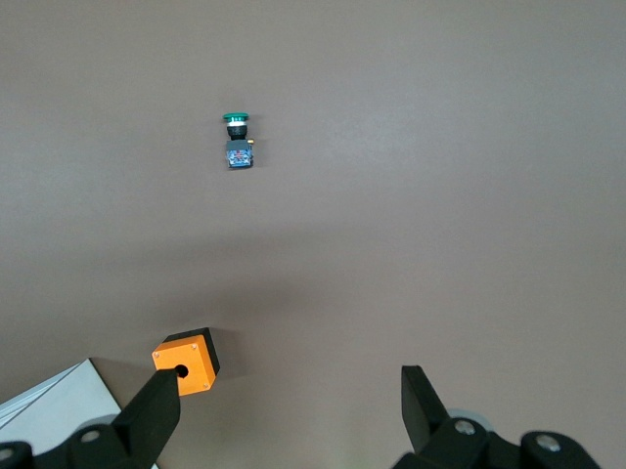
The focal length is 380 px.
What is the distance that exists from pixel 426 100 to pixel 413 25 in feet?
0.353

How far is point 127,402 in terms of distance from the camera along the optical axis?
2.106 ft

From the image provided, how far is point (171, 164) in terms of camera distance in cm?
58.3

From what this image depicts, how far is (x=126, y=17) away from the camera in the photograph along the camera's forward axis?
548mm

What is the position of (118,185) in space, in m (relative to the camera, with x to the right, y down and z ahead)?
(-0.307, -0.080, 0.587)

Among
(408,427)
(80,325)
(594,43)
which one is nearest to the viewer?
(408,427)

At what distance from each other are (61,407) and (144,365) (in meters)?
0.127

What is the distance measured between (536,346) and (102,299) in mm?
721

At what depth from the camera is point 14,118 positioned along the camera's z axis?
57.2 cm

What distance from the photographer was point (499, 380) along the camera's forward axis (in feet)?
2.078

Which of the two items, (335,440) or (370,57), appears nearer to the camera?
(370,57)

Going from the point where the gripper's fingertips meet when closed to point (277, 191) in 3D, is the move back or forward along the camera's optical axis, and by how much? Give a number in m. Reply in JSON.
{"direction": "forward", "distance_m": 0.424}

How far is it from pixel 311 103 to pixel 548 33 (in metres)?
0.360

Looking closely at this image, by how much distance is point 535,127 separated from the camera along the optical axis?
569 millimetres

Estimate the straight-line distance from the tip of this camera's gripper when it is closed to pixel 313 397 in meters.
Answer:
0.523

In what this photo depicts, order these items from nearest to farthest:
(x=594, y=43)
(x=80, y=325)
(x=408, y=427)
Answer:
1. (x=408, y=427)
2. (x=594, y=43)
3. (x=80, y=325)

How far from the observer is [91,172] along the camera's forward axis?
584 millimetres

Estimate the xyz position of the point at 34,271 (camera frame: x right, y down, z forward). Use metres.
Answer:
(-0.456, 0.057, 0.609)

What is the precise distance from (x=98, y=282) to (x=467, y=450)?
0.648m

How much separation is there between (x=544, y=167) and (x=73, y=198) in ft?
2.410

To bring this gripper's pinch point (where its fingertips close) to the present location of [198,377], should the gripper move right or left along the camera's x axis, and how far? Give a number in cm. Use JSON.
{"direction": "left", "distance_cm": 16.6}

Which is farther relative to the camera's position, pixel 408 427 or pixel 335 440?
pixel 335 440

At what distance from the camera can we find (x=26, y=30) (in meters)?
0.552

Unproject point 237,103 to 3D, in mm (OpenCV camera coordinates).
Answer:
(-118, -200, 568)

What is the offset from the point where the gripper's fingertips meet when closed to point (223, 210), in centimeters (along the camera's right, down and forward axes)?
(-13.3, -10.0, 42.9)

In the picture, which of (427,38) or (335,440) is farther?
(335,440)

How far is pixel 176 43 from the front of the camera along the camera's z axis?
554 millimetres
